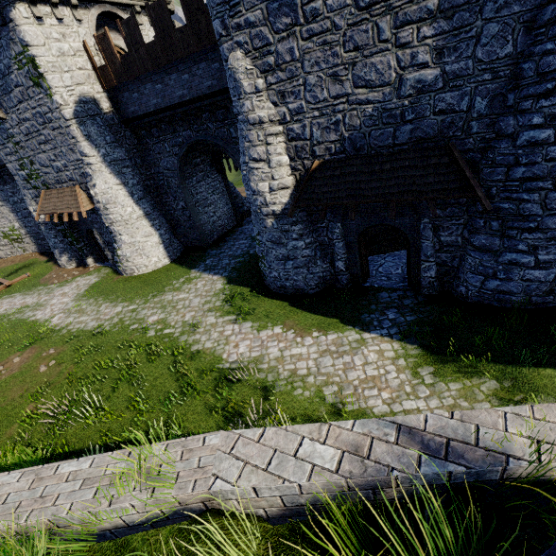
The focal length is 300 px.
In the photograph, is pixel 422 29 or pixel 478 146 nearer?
pixel 422 29

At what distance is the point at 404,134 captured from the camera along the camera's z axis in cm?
902

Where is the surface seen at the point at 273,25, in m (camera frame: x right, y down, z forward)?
(-0.12, -7.65, 9.02)

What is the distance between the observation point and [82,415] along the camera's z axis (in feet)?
33.9

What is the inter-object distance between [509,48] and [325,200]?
587cm

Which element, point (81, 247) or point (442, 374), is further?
point (81, 247)

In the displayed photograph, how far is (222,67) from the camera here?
1323 centimetres

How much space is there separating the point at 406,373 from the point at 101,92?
2026cm

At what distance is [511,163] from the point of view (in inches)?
307

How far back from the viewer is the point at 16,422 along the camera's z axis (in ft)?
35.6

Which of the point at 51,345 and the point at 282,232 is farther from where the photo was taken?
the point at 51,345

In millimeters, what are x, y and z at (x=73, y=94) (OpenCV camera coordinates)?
(-10433, -9401, 15536)

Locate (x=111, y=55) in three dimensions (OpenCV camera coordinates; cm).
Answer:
(-839, -1123, 1526)

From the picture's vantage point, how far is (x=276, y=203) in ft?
38.9

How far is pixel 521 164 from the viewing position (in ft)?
25.1

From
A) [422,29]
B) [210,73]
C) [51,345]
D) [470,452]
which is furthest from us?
[51,345]

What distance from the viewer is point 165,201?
20504mm

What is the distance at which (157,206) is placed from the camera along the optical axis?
66.3ft

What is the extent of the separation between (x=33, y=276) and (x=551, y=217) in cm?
3083

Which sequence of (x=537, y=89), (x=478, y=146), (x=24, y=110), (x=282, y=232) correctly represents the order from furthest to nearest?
(x=24, y=110) > (x=282, y=232) > (x=478, y=146) > (x=537, y=89)

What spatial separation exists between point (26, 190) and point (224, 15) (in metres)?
20.1

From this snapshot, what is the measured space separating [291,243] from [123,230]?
1152 cm

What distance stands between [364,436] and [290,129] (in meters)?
10.3
